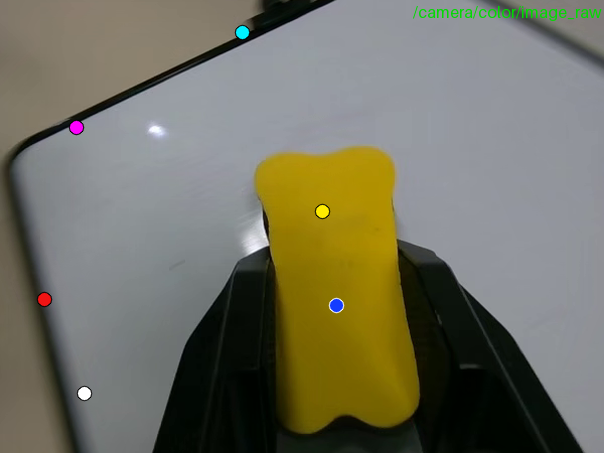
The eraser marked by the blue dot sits 8.3 cm from the camera.
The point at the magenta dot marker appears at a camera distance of 13.4 cm.
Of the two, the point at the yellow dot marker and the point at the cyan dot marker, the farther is the point at the cyan dot marker.
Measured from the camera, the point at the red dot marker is 10.3 cm away.
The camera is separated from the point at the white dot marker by 9.0 cm.
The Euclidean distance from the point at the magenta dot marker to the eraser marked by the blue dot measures 11.1 cm.
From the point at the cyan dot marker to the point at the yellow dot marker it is 9.7 cm.
